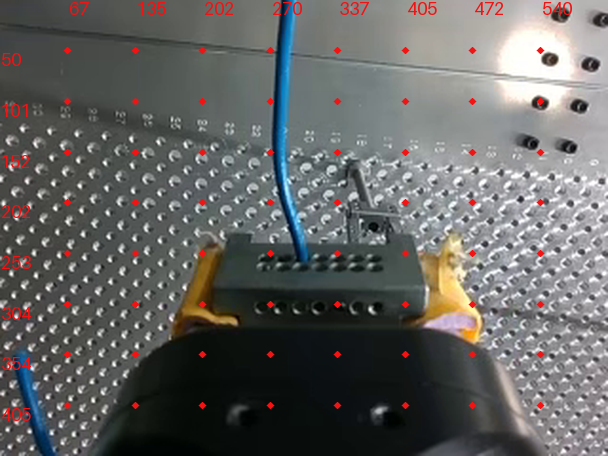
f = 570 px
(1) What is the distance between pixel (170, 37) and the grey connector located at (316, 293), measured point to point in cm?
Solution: 34 cm.
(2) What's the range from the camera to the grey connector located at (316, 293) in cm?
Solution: 12 cm.
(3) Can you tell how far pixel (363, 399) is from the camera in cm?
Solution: 8 cm.
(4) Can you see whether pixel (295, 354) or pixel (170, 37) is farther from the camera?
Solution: Pixel (170, 37).
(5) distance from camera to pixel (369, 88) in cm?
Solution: 42 cm.
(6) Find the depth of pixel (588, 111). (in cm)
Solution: 42 cm.
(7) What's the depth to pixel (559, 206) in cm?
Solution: 45 cm.
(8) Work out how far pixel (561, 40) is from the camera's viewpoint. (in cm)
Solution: 40 cm.
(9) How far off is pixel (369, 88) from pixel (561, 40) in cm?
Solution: 14 cm.
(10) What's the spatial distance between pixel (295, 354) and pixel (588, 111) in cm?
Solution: 41 cm.
